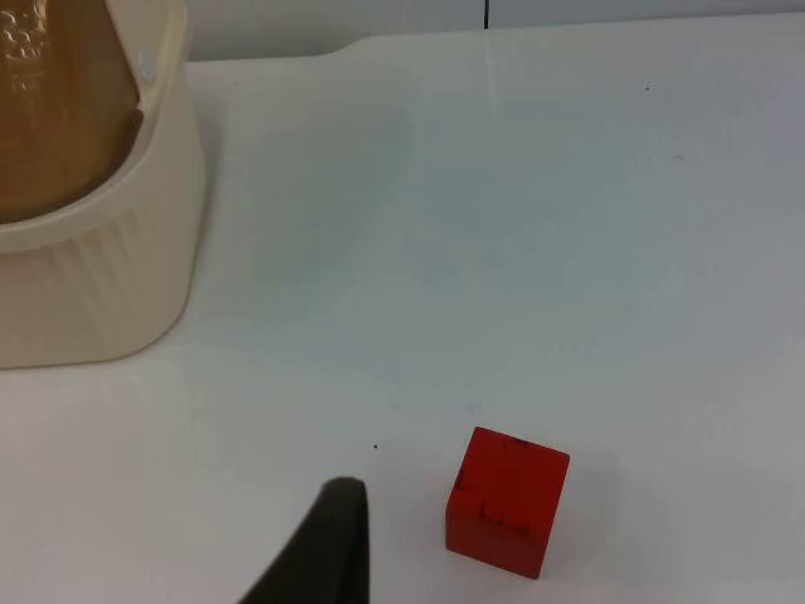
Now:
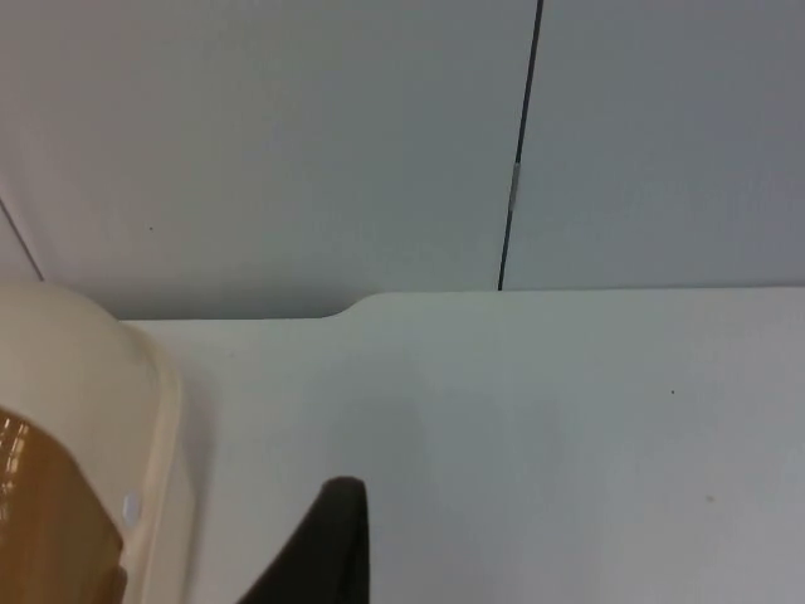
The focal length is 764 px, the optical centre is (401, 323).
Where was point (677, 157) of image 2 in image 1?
out of view
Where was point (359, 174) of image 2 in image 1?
out of view
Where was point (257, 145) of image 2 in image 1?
out of view
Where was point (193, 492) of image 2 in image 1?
[203, 158]
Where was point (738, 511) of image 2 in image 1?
[708, 167]
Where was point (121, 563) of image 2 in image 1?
[138, 107]
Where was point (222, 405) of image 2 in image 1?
[228, 118]
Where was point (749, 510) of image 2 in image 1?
[717, 166]
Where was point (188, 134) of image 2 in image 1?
out of view
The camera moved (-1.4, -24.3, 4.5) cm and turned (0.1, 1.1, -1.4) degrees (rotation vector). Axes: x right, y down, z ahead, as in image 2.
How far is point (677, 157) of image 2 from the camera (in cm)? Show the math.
Same point in image 1: out of view, so can't triangulate
Estimated depth ≈ 57.0 cm
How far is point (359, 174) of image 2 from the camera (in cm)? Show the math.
Same point in image 1: out of view, so can't triangulate
Estimated depth ≈ 58.0 cm
